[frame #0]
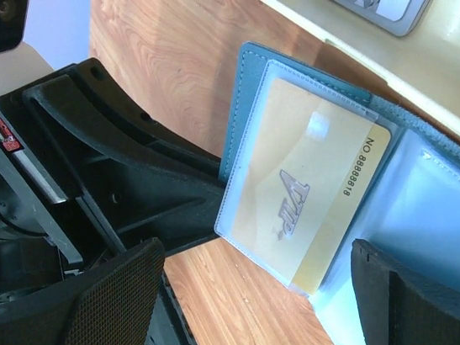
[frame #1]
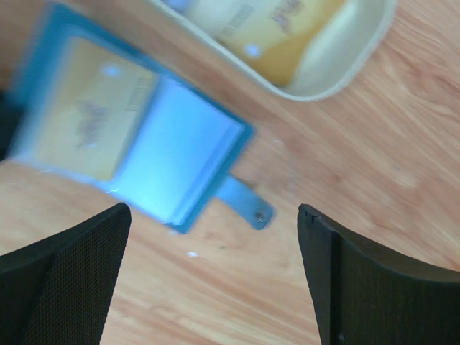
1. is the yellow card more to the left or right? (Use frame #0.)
right
